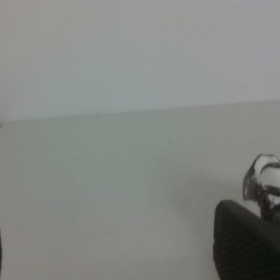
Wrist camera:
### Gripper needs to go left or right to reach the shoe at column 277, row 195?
right

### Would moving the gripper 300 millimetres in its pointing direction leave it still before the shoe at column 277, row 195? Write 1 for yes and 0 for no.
0

